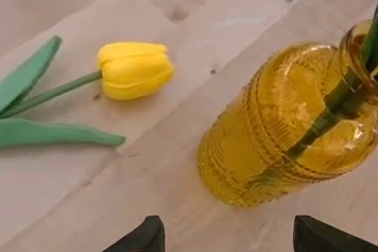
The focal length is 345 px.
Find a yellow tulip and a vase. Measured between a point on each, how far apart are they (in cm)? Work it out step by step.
Yellow tulip: at (132, 68), depth ~ 19.9 cm
Vase: at (289, 129), depth ~ 14.4 cm
Difference in the image plane ~ 8.7 cm
Depth difference = 19.9 - 14.4 = 5.5 cm
Straight-line distance = sqrt(difference in the image plane**2 + depth difference**2) = sqrt(8.7**2 + 5.5**2) = 10.3 cm
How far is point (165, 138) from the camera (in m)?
0.224
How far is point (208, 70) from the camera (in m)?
0.248
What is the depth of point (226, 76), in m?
0.251
